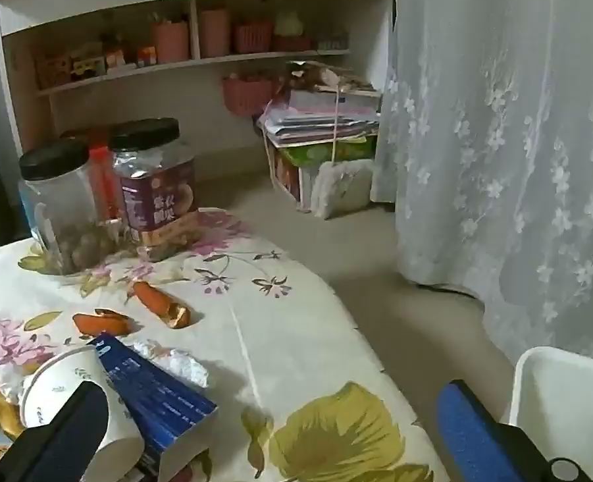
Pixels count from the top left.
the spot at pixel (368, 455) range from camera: 0.261 m
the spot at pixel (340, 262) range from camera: 0.890 m
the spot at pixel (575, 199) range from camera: 0.450 m
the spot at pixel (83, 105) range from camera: 1.130 m
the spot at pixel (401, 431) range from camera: 0.275 m
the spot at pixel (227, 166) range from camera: 1.380 m
